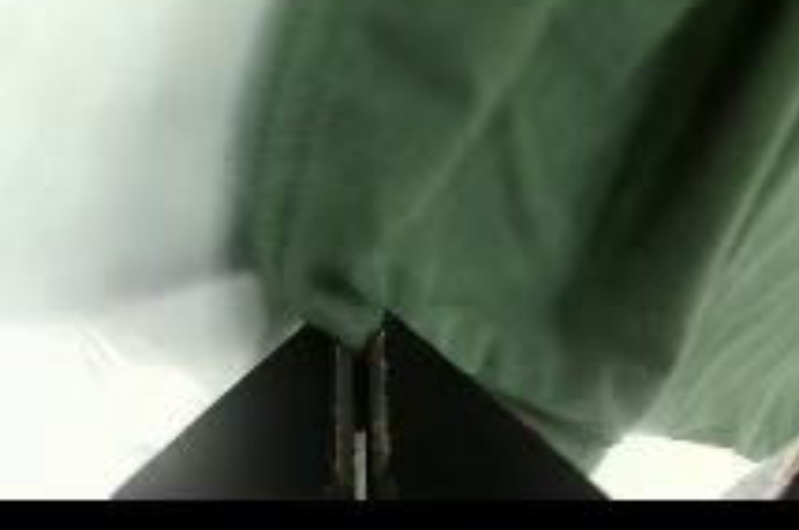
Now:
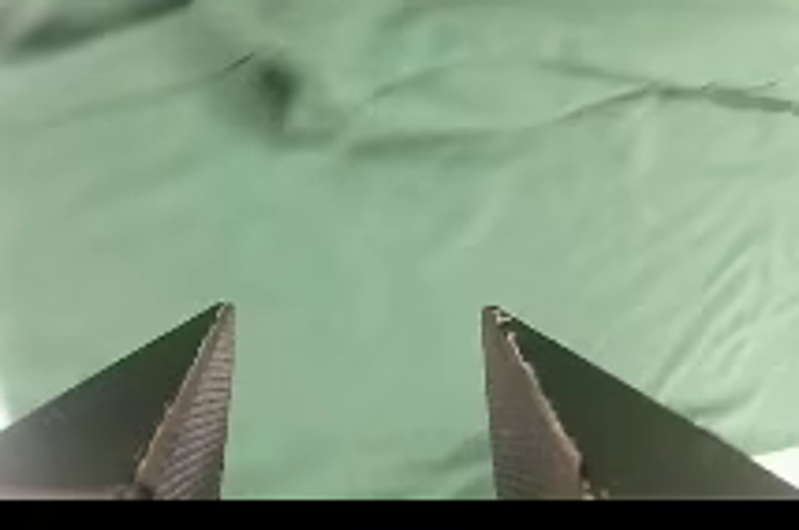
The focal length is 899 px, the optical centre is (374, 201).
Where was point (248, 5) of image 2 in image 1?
out of view
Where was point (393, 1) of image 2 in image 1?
out of view
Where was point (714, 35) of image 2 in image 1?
out of view
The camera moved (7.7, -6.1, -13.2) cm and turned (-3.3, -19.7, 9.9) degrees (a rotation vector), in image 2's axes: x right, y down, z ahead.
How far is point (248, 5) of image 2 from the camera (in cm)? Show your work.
Match in image 1: out of view, so can't triangulate
Depth by eye ≈ 24.1 cm
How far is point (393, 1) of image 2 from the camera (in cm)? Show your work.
Match in image 1: out of view, so can't triangulate
Depth by eye ≈ 26.3 cm
